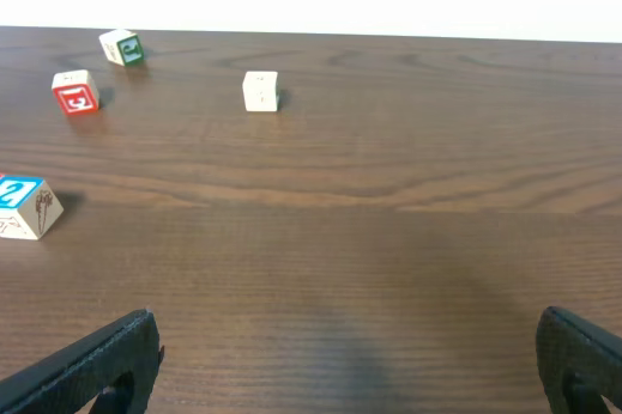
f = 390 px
Trimming the picture strip by strip from its bottom, does the block @ column 18, row 205 survive longer than the cube @ column 120, row 41?

no

If the camera were focused on the cube @ column 120, row 41, would switching to the block @ column 18, row 205 mean focusing farther away?

no

If this photo were rotated a quarter turn clockwise, which part would the block @ column 18, row 205 end up in, top or bottom?

top

In top-left-origin pixel coordinates, is the y of the block @ column 18, row 205 minus the y of the cube @ column 120, row 41 positive or negative?

positive

